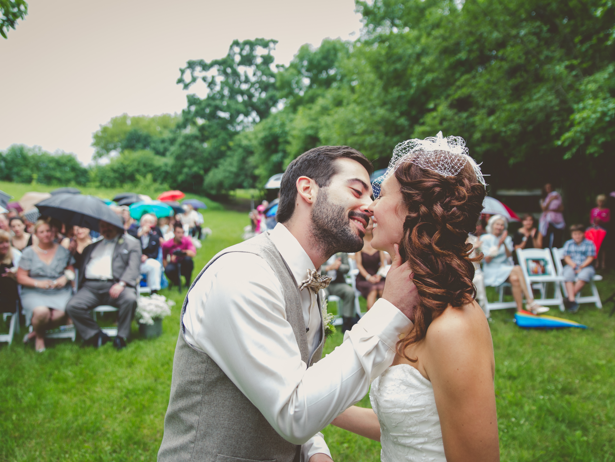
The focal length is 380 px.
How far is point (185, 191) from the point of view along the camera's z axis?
44.5 metres

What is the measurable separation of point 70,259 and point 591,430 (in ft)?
24.4

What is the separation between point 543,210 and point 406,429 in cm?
1202

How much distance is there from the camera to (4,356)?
546 cm

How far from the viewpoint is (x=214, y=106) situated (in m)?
45.1

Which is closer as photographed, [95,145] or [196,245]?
[196,245]

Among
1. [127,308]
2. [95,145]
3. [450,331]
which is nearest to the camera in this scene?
[450,331]

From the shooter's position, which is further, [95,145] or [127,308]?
[95,145]

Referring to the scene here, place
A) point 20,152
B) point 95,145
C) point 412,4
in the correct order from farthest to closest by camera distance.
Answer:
point 95,145, point 20,152, point 412,4

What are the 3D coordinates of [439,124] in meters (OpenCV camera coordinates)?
(4.17, -3.35, 12.03)

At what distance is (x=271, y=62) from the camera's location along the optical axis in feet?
155

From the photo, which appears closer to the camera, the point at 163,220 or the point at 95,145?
the point at 163,220

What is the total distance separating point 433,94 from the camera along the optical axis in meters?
13.5

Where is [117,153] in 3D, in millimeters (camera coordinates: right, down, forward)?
(-36079, -14741, 73911)

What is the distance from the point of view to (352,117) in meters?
15.9

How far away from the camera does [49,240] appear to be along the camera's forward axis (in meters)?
6.34

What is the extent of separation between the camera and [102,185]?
4180cm

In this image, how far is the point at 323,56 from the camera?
35.0m

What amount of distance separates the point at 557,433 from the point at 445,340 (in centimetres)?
328

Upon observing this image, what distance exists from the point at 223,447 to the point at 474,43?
43.3 ft

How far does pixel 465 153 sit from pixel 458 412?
4.12 feet

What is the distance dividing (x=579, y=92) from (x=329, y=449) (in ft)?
32.9

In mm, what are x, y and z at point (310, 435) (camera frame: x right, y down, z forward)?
(10, 628, 1176)
